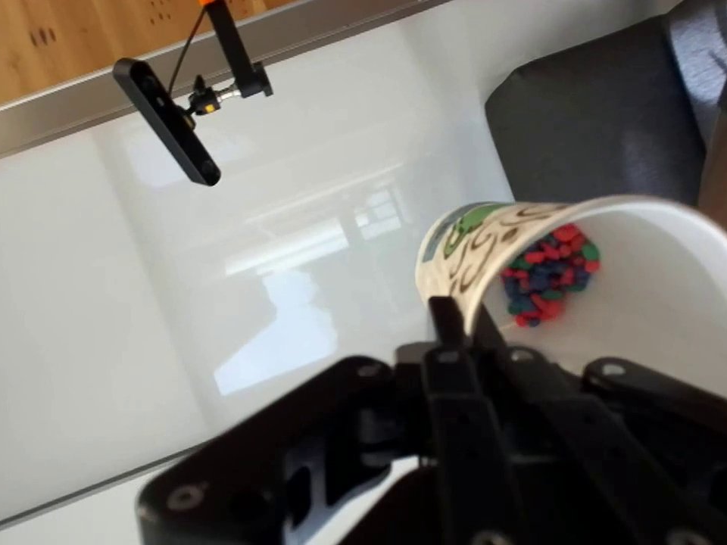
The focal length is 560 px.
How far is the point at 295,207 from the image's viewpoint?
1732mm

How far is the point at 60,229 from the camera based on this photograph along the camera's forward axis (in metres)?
1.73

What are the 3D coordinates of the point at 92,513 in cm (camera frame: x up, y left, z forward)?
(-80.6, 90.6, 183.4)

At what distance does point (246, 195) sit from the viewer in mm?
1726

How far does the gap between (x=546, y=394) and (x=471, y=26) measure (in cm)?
176.1

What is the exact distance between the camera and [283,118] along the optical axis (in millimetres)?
1695

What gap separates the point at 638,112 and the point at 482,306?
4.460 ft

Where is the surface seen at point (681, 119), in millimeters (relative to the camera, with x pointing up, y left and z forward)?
(354, -731, 1300)

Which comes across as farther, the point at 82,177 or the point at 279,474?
the point at 82,177

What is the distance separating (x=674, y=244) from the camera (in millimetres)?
174

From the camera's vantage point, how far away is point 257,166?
5.620 feet

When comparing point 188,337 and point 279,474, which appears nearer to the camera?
point 279,474

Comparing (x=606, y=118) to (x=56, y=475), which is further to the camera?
(x=56, y=475)

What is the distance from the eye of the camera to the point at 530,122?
4.626 ft

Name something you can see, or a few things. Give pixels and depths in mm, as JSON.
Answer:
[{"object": "cup", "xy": [658, 295], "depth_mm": 191}]

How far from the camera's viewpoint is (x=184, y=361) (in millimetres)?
1790

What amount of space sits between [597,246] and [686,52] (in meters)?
1.29

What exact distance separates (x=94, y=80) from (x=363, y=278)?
992 millimetres
